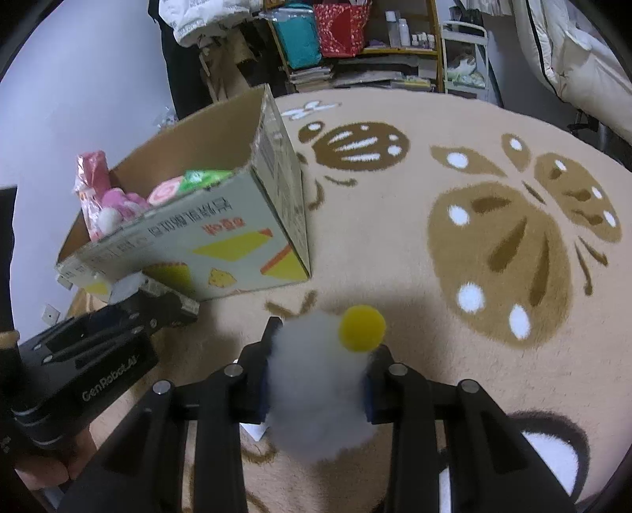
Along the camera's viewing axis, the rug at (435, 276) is 16.9 centimeters out.
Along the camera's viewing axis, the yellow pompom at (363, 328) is 8.4 centimeters out.
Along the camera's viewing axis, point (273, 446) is 12.8 centimeters out.
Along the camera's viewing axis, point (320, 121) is 32.7 centimeters out.
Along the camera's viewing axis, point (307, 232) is 22.1 centimeters out.
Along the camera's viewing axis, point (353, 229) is 20.9 centimeters out.
